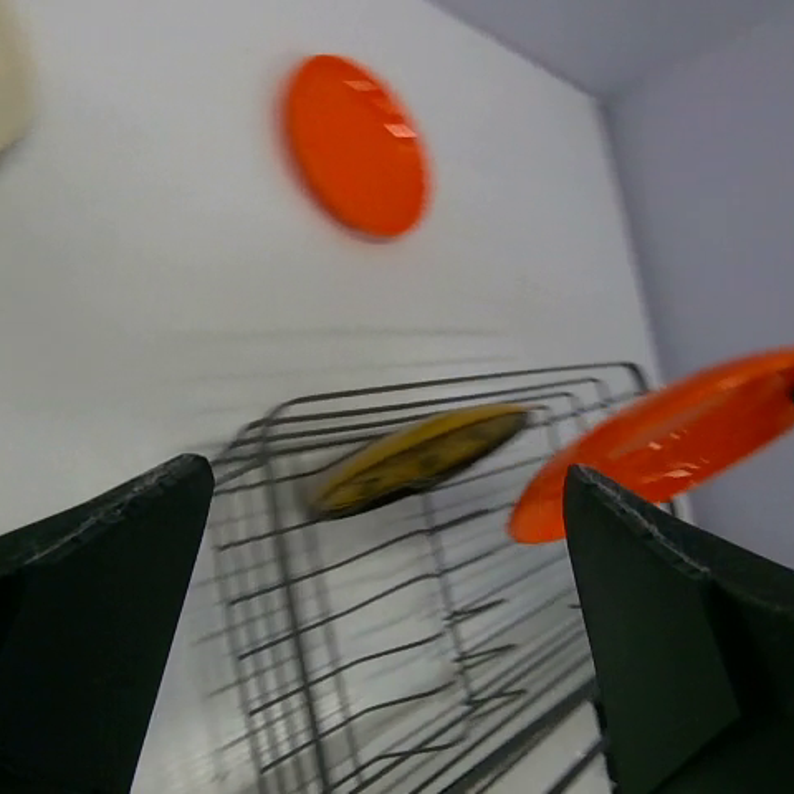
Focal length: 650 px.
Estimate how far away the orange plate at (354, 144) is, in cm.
48.8
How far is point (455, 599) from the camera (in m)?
0.504
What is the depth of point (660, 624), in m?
0.091
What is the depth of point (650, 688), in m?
0.095
